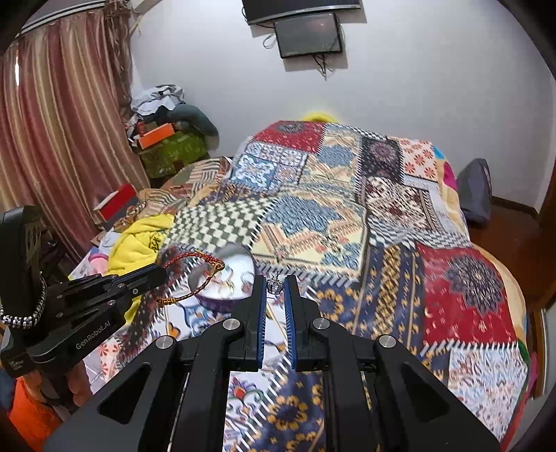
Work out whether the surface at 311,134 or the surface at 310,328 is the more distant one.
The surface at 311,134 sits farther back.

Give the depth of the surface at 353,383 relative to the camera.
About 4.7 cm from the camera.

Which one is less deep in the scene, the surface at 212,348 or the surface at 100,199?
That's the surface at 212,348.

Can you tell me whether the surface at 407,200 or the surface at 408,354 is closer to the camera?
The surface at 408,354, I think.

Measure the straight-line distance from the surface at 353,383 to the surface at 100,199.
The distance is about 199.3 cm.

